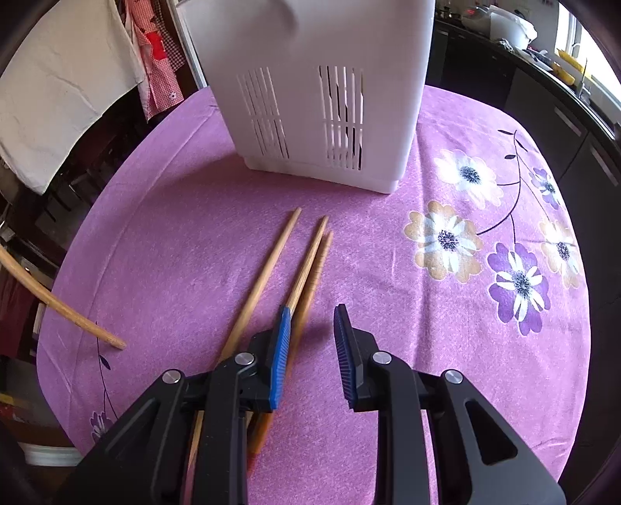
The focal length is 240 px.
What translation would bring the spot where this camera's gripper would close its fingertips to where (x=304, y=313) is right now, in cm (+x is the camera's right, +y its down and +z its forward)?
(-0.4, -0.3, 0.7)

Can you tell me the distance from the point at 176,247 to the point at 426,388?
0.616 ft

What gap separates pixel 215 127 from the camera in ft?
0.82

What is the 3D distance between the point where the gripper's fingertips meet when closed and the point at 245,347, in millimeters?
41

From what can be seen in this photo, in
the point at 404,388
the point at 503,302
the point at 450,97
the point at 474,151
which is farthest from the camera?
the point at 450,97

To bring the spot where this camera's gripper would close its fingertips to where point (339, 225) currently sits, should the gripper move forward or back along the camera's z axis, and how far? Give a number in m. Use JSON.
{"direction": "forward", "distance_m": 0.033}

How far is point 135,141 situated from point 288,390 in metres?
2.25

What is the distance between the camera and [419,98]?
0.10 meters

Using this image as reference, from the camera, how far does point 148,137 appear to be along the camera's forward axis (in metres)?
0.28

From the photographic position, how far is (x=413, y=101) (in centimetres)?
9.7

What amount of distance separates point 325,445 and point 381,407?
6.7cm

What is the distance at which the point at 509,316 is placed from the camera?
0.12 metres

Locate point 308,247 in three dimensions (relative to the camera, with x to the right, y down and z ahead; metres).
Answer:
(0.000, -0.006, 0.157)

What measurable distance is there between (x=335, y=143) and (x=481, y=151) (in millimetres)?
181

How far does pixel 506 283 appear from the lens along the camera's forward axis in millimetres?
127

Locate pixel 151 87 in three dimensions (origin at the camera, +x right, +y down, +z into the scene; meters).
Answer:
(-0.737, -0.790, 0.719)

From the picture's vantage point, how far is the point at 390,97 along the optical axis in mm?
99

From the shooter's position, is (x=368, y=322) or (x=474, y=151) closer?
(x=368, y=322)

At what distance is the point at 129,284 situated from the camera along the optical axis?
16.0 cm

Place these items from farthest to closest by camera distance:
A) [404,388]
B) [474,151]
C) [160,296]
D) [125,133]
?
[125,133] → [474,151] → [160,296] → [404,388]

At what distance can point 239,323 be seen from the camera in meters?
0.14

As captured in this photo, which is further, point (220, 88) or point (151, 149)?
point (151, 149)

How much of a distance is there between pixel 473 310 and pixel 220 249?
0.18m

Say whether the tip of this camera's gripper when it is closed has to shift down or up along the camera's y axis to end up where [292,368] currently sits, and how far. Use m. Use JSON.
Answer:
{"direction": "down", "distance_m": 0.026}

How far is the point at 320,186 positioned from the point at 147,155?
25.8cm

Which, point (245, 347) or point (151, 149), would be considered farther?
point (151, 149)

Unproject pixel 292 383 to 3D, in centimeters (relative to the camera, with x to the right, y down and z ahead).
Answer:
(-0.9, 7.0, 11.9)
